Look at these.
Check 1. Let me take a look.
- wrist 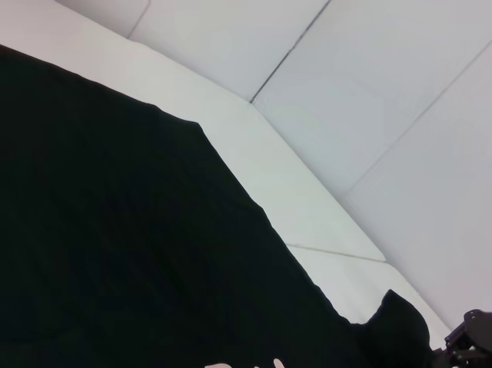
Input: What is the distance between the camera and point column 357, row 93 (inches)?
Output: I'd say 42.1in.
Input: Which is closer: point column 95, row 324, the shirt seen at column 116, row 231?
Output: point column 95, row 324
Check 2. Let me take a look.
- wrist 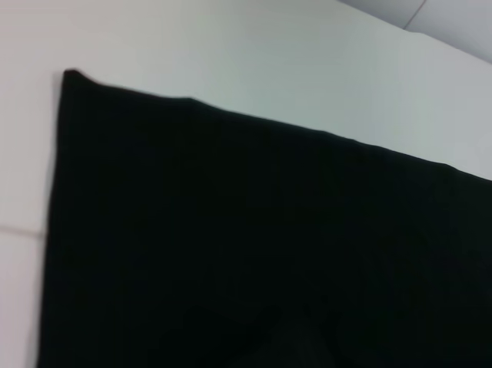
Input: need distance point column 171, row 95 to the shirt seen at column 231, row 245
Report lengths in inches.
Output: Around 6.2in, point to point.
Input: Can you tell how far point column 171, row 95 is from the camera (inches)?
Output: 16.4in.
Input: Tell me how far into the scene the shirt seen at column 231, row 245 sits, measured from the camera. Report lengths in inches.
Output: Depth: 13.1in.
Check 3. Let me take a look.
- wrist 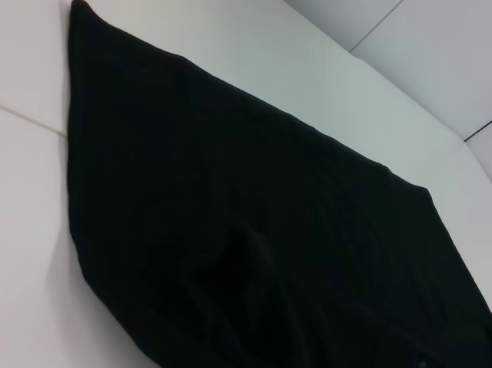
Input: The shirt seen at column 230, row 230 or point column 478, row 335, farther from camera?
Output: Probably point column 478, row 335.
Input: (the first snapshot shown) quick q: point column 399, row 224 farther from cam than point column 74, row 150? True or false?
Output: True.
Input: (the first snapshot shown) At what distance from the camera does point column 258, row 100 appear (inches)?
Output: Close to 49.4in.
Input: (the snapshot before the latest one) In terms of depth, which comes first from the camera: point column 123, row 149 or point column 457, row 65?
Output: I'd say point column 123, row 149.
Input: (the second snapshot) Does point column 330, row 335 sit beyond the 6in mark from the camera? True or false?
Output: True.
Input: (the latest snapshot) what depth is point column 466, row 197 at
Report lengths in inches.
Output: About 31.7in from the camera.
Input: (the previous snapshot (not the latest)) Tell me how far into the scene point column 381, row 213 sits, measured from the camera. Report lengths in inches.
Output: Point column 381, row 213 sits about 17.0in away.
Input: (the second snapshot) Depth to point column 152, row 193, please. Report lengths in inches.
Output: Somewhere near 13.0in.
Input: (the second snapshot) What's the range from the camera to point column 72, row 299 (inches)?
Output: About 10.2in.
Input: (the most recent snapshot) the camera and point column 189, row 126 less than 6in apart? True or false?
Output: False.
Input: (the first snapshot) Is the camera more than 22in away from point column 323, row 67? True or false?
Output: True.
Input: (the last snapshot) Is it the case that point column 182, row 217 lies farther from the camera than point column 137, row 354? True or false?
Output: True.
